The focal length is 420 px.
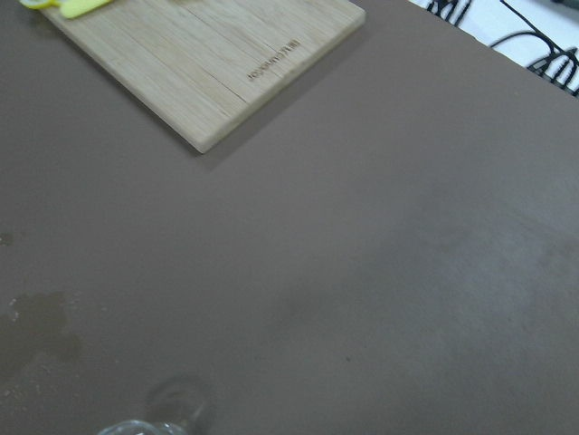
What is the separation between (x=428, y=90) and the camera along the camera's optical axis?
0.426 meters

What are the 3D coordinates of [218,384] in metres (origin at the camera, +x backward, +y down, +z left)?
(-0.314, 0.126, 0.054)

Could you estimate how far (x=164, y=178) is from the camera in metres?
0.391

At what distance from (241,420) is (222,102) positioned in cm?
27.8

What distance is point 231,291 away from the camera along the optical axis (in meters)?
0.344

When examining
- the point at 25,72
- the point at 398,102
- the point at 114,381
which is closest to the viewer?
the point at 114,381

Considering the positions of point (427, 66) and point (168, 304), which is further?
point (427, 66)

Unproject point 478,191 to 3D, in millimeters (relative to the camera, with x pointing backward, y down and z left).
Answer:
(-375, -22, -168)

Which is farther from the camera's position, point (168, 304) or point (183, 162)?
point (183, 162)

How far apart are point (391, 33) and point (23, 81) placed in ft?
1.325

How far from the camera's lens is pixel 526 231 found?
0.357m

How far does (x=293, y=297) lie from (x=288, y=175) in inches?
4.53

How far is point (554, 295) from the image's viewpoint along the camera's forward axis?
1.094 feet

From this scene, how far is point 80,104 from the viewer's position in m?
0.433

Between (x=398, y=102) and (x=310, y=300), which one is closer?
(x=310, y=300)

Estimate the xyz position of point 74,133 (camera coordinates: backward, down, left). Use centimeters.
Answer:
(-41.7, -8.2, 21.6)

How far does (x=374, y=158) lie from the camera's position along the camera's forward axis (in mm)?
393

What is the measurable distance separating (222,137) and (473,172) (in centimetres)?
23.7

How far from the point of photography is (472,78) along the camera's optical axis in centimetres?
43.1

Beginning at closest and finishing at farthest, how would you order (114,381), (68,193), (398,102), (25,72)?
(114,381) < (68,193) < (398,102) < (25,72)

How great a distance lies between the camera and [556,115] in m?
0.408

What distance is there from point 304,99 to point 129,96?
0.182m

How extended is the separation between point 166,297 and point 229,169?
130 millimetres
